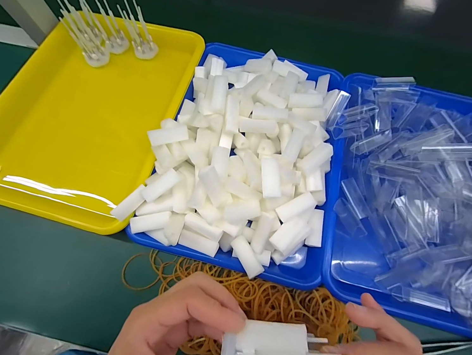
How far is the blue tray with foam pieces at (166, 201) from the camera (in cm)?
28.2
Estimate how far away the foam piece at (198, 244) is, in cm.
25.0
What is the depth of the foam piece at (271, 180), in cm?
24.0
